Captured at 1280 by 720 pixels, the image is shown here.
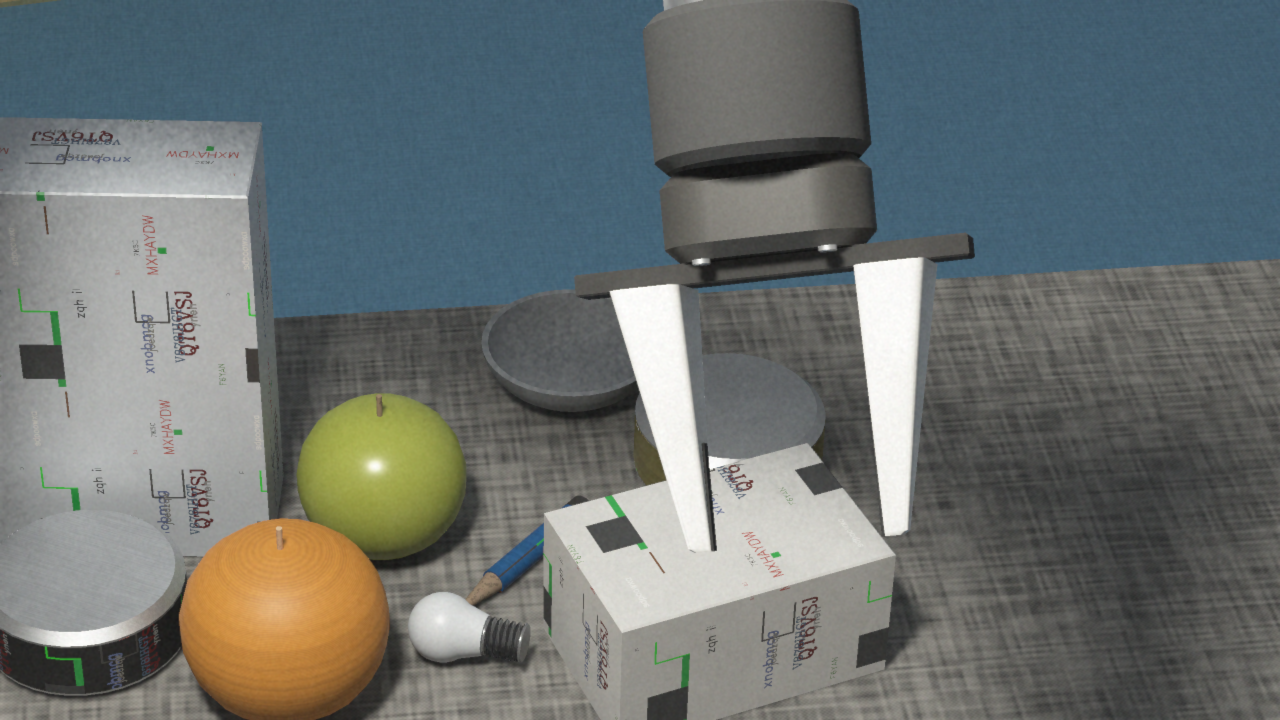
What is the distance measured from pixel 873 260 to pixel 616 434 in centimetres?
58.5

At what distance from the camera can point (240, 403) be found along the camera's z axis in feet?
4.050

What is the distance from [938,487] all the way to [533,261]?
1332mm

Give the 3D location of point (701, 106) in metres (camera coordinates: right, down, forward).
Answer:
(0.016, -0.066, 0.774)

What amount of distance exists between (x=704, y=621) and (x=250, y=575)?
179mm

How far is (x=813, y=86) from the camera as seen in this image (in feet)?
2.535

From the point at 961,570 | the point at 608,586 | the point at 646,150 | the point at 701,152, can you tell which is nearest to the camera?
the point at 701,152

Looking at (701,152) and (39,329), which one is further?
(39,329)

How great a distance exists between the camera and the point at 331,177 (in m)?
2.740

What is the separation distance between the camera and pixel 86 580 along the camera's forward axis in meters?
1.218

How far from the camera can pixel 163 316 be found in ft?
3.962

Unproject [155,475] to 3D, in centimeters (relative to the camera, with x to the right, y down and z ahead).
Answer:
(-20.5, 4.9, 125.7)

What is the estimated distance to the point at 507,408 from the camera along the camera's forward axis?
1374 mm

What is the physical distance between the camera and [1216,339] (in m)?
1.431

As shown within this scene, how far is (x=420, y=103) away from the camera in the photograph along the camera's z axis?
284.6 centimetres

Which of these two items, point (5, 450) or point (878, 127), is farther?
point (878, 127)

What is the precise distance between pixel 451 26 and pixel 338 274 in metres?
0.438
